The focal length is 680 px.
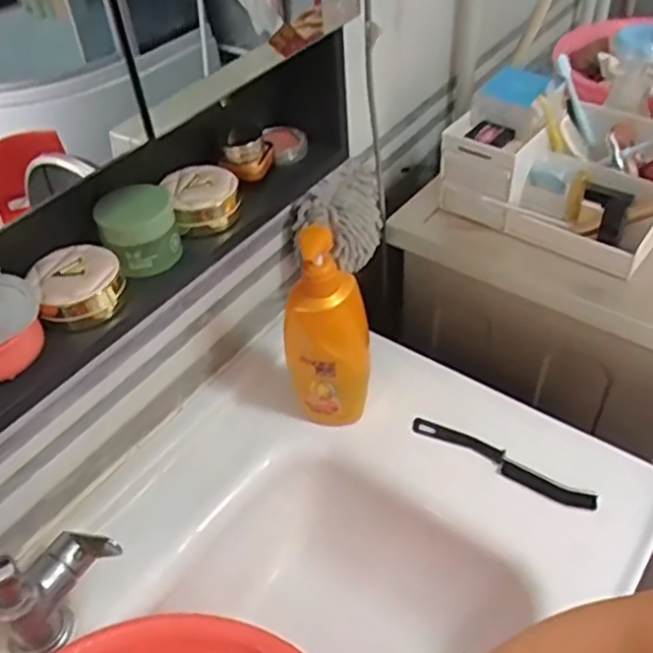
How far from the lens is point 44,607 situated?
607 mm

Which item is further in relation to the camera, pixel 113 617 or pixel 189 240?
pixel 113 617

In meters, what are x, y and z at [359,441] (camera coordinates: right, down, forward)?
(0.039, 0.136, 0.808)

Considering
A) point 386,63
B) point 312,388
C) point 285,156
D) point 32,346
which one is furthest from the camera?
point 386,63

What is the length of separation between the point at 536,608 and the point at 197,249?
48.3 cm

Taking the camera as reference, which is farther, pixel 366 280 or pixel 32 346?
pixel 366 280

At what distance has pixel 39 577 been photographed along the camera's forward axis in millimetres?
607

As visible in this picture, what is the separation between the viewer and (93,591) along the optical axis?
689 millimetres

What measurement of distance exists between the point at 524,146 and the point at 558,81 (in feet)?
0.279

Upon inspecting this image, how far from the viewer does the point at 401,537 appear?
725 mm

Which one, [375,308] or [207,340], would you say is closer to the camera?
[207,340]

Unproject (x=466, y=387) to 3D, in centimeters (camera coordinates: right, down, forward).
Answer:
(16.9, 7.4, 81.8)

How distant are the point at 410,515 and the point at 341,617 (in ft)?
0.414

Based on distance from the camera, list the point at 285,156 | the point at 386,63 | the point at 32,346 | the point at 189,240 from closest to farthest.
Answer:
the point at 32,346 < the point at 189,240 < the point at 285,156 < the point at 386,63

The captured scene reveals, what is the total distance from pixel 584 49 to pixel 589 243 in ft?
1.179

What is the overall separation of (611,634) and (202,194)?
445 mm

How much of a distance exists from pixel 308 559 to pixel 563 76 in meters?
0.624

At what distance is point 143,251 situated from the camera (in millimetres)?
550

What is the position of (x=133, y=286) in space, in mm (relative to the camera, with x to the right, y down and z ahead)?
(-160, -33, 563)

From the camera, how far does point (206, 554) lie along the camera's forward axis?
726 millimetres

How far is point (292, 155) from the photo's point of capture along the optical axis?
68.3cm

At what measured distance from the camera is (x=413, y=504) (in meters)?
0.737

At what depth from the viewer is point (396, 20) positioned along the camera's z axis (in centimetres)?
90.2
